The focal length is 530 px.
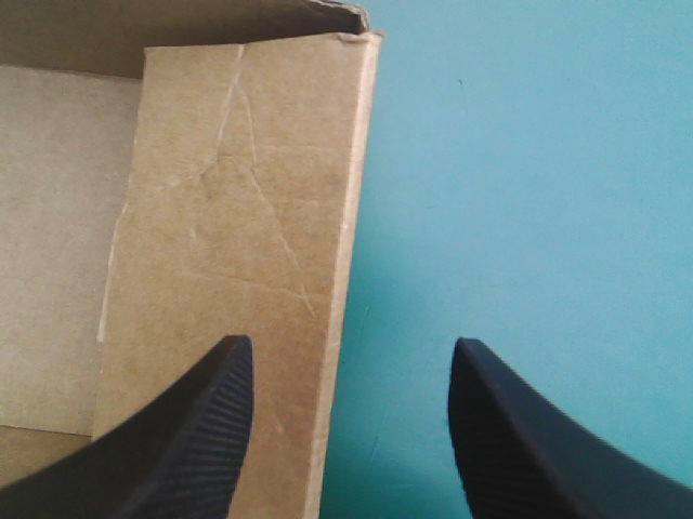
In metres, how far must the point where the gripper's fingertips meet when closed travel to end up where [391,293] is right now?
0.145

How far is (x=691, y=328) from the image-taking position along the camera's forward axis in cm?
26.4

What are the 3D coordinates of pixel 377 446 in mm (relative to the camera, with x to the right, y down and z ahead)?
(16, 105, 265)

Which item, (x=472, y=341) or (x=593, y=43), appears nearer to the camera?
(x=472, y=341)

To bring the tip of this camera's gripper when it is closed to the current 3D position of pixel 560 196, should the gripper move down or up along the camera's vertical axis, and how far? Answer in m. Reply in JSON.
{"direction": "up", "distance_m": 0.051}

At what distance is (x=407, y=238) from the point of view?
0.266 m

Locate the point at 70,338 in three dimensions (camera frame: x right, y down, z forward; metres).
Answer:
(-0.132, 0.051, 0.261)

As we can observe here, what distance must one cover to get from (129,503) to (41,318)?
23.5 centimetres

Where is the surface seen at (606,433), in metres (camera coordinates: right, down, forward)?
(0.128, 0.097, 0.264)

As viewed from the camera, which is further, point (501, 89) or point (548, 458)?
point (501, 89)

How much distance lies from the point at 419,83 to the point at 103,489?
0.237 meters

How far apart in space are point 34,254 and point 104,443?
21.9cm

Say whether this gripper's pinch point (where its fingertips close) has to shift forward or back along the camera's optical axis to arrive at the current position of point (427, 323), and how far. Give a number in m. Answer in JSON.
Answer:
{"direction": "forward", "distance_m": 0.143}

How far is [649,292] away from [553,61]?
0.404 ft

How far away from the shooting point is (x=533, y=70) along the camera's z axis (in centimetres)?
26.6

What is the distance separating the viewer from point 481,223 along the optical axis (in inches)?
10.46

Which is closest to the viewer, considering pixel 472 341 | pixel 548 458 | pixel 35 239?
pixel 548 458

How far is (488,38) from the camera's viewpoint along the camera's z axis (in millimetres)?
266

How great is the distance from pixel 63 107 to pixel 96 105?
0.016 m

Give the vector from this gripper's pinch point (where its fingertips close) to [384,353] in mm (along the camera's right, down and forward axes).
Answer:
(18, 27, 143)

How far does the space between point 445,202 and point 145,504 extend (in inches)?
8.73

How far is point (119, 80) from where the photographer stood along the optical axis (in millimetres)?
261

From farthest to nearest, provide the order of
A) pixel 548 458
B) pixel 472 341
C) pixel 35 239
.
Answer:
pixel 35 239 → pixel 472 341 → pixel 548 458

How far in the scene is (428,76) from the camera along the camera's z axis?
0.266 metres

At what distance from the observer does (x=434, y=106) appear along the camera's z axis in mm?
266

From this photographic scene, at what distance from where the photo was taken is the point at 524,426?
83mm

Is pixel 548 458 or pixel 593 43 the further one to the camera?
pixel 593 43
